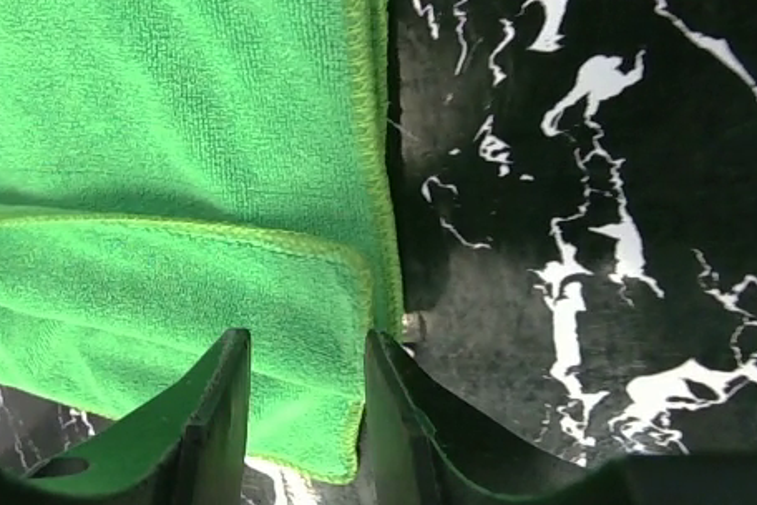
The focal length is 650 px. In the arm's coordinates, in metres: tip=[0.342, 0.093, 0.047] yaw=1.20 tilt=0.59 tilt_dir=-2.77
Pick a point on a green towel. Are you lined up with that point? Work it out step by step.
Green towel: at (80, 87)
Where the gripper would land: (350, 292)
Gap right in the image ≈ -0.082 m
Gap up in the image ≈ 0.049 m
Image right, in the arm's axes = (cos(yaw), sin(yaw)) = (cos(1.20), sin(1.20)) = (0.362, 0.932)
Image up, in the arm's axes = (-sin(yaw), cos(yaw)) = (-0.932, 0.362)
Move = gap right * image right + gap up * image up = -0.082 * (0.362, 0.932) + 0.049 * (-0.932, 0.362) = (-0.075, -0.059) m
New position = tip + move = (0.342, 0.093) + (-0.075, -0.059) = (0.267, 0.034) m
Length of the move = sqrt((-0.075)^2 + (-0.059)^2) = 0.095 m
Lined up (within 0.02 m)? 0.095 >= 0.02, so no
